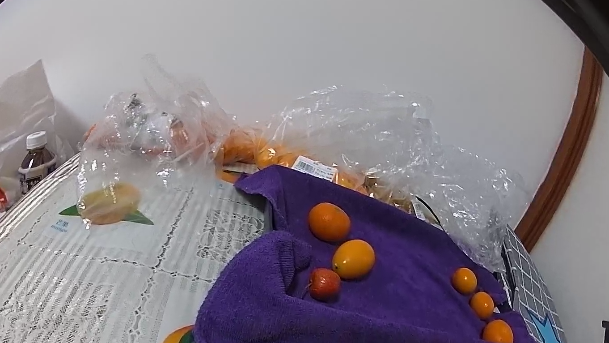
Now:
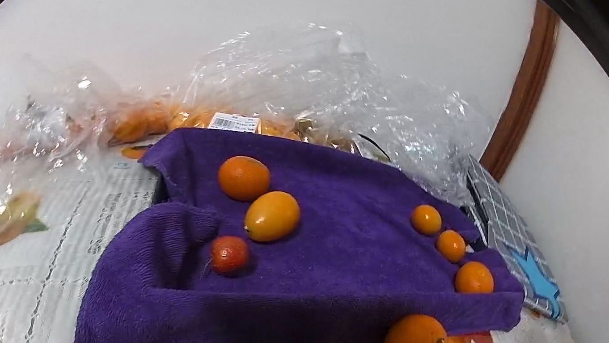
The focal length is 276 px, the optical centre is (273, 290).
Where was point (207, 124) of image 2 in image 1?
[291, 165]
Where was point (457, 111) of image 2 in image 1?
[502, 186]
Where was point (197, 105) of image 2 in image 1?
[284, 145]
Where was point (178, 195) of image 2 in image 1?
[283, 227]
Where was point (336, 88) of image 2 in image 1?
[401, 151]
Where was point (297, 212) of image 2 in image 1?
[372, 259]
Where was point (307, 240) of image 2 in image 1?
[375, 283]
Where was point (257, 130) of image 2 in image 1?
[335, 180]
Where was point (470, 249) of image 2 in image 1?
[497, 310]
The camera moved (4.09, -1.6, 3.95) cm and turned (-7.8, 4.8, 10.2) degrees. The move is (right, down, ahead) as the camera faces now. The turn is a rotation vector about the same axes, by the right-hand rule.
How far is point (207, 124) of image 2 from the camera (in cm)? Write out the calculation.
Same point in image 1: (291, 165)
Lens distortion: too large to triangulate
Depth ≈ 28.0 cm
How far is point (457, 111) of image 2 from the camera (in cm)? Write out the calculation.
Same point in image 1: (502, 186)
Lens distortion: too large to triangulate
Depth ≈ 21.8 cm
